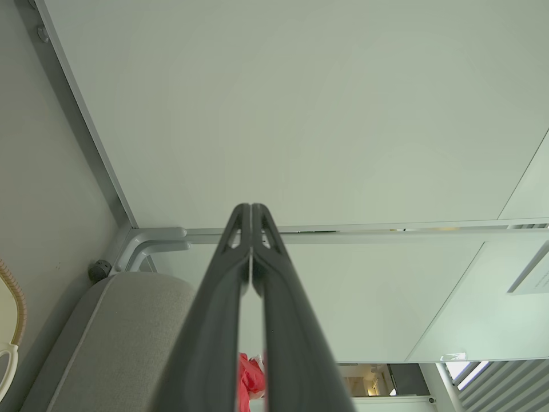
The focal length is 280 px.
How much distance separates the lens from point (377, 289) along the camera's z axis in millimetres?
1117

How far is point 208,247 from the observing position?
96.1cm

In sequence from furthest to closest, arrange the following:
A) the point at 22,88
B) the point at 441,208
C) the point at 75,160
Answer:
the point at 441,208, the point at 75,160, the point at 22,88

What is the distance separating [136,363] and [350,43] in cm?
76.0

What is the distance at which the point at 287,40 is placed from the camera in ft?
1.84

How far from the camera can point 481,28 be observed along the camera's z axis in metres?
0.56

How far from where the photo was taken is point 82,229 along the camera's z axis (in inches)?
27.94

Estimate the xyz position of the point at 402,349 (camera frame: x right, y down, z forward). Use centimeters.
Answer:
(62.0, 70.0, 144.9)

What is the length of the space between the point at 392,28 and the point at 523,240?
82.9 centimetres

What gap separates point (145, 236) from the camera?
89.2 centimetres

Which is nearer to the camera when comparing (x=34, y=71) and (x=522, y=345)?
(x=34, y=71)

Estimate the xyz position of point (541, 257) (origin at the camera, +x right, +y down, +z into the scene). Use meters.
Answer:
(0.901, 0.173, 1.017)

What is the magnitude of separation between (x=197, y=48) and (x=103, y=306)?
1.996 ft

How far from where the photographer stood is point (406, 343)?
4.623 ft

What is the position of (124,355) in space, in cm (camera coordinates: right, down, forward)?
(-29.8, 29.8, 53.1)

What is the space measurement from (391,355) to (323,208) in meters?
1.07

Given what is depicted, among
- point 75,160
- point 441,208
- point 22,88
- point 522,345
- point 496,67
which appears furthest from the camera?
point 522,345

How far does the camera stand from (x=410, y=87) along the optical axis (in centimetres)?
63.3

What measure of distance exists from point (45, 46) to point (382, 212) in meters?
0.98

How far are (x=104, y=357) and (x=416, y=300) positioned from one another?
110.0 centimetres

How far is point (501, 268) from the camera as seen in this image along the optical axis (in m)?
1.05

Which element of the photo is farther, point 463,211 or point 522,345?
point 522,345

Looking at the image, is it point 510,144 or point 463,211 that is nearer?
point 510,144
